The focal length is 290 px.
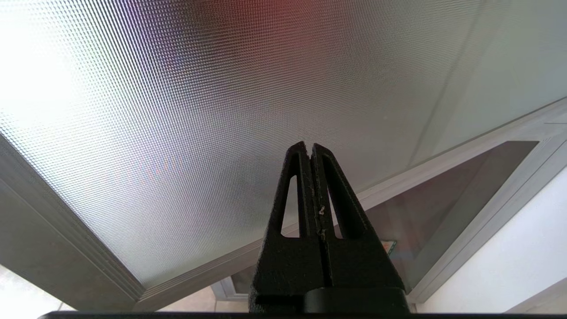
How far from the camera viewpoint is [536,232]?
1.677 ft

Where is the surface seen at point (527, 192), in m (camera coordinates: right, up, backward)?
(0.428, -0.059, -0.501)

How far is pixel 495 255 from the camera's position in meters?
0.611

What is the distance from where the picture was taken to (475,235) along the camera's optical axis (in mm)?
627

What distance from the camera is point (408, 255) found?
691 mm

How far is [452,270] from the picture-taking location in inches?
29.81

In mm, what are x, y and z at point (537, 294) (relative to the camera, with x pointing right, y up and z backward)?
(453, -242, -510)

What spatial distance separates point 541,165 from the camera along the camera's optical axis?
459 mm

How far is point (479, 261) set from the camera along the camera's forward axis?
0.662m

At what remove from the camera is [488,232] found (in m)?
0.606

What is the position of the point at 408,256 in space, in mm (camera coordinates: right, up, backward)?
(302, -238, -696)

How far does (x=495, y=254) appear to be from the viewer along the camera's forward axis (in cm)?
61.1
